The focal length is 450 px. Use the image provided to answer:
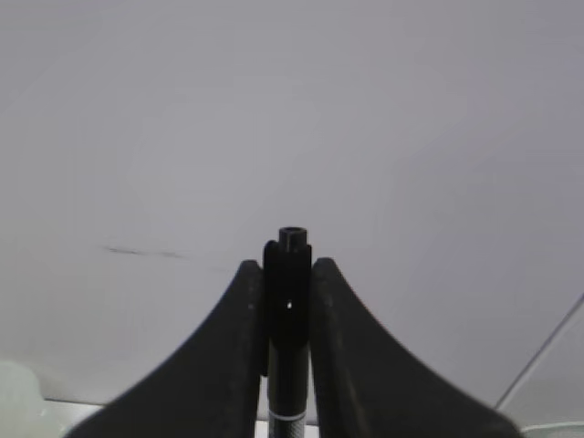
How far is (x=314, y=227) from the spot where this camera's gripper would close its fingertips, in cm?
11.6

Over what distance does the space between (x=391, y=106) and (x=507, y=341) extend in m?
0.190

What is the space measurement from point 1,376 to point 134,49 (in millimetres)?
256

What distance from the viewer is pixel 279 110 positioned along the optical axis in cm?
19.8

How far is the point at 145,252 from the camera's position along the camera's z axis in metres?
0.251

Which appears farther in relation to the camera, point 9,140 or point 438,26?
point 9,140

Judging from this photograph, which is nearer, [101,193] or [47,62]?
[47,62]

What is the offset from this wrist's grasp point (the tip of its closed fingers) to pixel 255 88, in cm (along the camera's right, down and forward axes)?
(-1.5, -7.4, 7.1)

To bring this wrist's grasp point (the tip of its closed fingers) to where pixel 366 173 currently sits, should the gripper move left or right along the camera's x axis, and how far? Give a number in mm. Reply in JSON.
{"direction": "right", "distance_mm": 36}

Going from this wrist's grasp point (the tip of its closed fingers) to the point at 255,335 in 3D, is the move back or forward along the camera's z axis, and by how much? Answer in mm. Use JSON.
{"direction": "back", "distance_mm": 32}

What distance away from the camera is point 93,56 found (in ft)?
0.614

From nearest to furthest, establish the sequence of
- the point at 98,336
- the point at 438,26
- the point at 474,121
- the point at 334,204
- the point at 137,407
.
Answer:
1. the point at 137,407
2. the point at 438,26
3. the point at 474,121
4. the point at 334,204
5. the point at 98,336

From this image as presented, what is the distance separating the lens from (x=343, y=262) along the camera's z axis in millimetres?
250

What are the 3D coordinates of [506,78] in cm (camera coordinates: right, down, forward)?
(8.8, -5.1, 18.8)

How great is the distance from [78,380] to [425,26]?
32.5cm

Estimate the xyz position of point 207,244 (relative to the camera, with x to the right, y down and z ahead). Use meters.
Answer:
(-0.047, 0.023, 0.245)

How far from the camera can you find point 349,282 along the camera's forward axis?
259 mm

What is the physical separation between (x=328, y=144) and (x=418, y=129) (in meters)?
0.041

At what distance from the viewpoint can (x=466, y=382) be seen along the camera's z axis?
12.65 inches

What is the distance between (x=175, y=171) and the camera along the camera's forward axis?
0.218 meters

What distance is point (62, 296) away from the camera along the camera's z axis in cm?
27.5

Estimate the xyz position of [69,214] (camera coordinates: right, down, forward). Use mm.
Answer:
(-118, 7, 237)

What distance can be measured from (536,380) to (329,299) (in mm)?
299

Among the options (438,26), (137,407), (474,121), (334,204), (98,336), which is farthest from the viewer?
(98,336)

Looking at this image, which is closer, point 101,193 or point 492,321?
point 101,193

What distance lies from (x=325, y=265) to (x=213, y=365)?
4.7 centimetres

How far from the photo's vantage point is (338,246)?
0.243 meters
